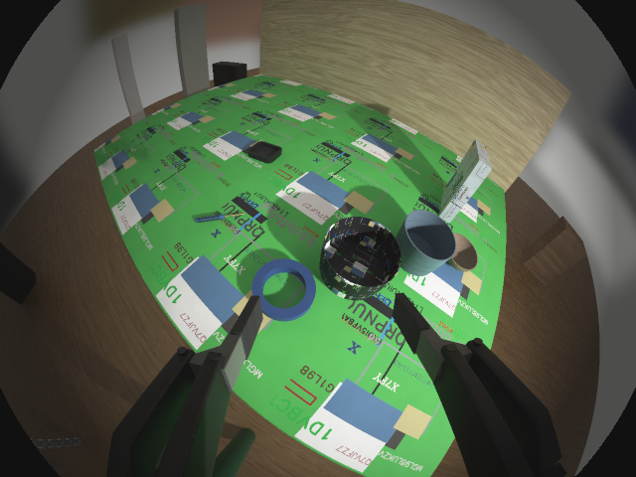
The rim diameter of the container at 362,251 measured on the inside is 13.7 centimeters.
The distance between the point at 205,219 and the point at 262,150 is 28.4 centimeters.
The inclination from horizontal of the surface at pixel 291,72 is 90°.
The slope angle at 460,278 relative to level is 0°.
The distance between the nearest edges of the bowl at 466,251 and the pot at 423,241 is 0.9 centimeters.
